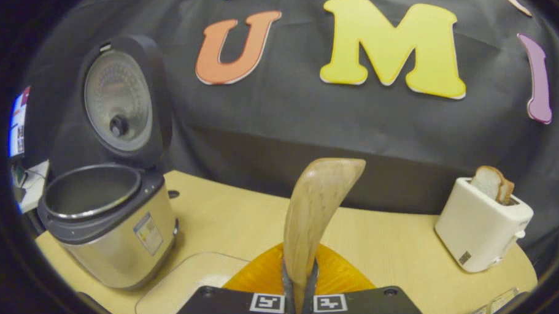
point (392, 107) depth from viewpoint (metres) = 0.394
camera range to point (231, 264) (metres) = 0.283
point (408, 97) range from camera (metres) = 0.369
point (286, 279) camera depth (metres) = 0.086
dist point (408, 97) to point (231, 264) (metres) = 0.520
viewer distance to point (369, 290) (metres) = 0.063
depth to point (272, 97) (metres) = 0.526
